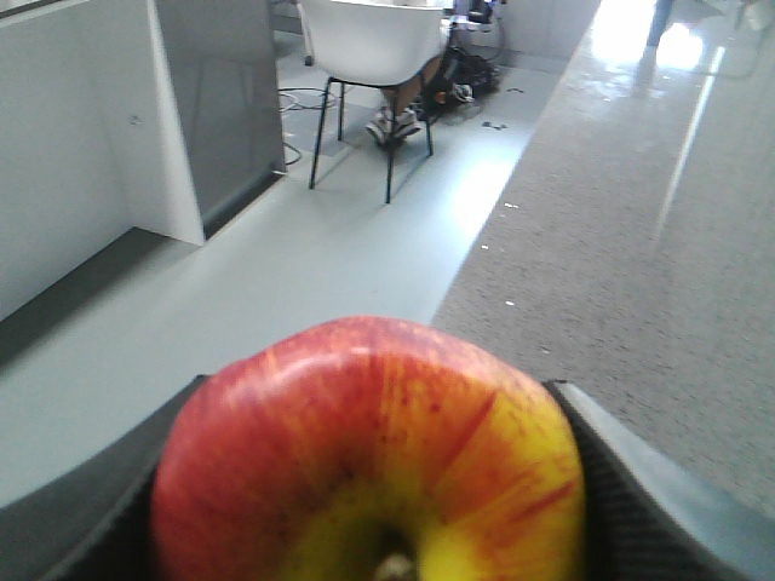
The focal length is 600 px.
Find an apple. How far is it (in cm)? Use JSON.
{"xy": [365, 449], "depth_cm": 8.3}
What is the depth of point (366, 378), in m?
0.09
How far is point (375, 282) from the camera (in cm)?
209.0
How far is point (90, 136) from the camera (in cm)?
204.8
